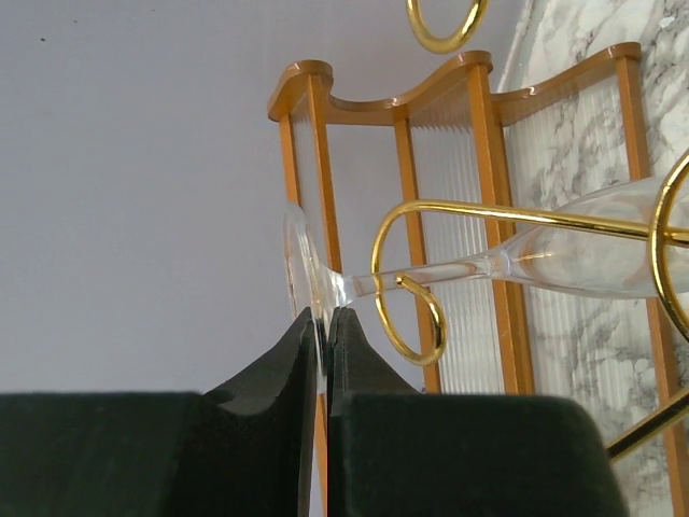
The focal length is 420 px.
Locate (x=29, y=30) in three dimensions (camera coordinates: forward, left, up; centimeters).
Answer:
(34.8, 26.5, 19.4)

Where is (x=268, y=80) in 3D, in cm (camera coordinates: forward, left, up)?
(43.9, 8.4, 19.2)

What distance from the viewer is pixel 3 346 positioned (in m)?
0.455

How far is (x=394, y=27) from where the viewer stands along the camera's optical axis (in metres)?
0.461

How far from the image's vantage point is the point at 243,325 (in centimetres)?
57.2

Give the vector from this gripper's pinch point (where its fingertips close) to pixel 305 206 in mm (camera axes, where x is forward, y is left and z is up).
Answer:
(264, 35, 75)

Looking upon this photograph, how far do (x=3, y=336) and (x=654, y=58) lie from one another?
70.1 centimetres

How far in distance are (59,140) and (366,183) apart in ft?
1.039

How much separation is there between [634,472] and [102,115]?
24.89 inches

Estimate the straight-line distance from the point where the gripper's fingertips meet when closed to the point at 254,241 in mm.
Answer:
391

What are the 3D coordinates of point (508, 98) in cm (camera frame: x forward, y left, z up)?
(44.9, -17.2, 17.7)

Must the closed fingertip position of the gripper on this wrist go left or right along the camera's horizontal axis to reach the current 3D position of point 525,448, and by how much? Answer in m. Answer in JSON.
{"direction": "right", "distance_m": 0.020}

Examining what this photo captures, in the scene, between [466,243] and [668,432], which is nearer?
[668,432]

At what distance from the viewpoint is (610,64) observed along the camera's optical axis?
0.381m

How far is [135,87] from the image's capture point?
0.395 m

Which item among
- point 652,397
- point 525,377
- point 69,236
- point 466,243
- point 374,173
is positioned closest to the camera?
point 525,377

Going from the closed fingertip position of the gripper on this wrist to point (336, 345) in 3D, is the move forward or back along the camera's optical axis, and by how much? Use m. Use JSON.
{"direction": "back", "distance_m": 0.045}

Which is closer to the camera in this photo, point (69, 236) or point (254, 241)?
point (69, 236)

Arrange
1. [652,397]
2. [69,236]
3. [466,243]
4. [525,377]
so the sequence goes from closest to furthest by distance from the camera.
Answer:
[525,377]
[652,397]
[69,236]
[466,243]

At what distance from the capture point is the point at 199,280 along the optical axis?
0.518m

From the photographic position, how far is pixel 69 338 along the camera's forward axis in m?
0.481

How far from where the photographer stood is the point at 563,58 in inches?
17.90

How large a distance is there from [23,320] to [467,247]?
52.6 cm

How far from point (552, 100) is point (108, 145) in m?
0.466

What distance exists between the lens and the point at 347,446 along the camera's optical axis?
0.031 meters

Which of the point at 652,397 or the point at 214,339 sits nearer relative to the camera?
the point at 652,397

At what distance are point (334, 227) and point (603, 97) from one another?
310mm
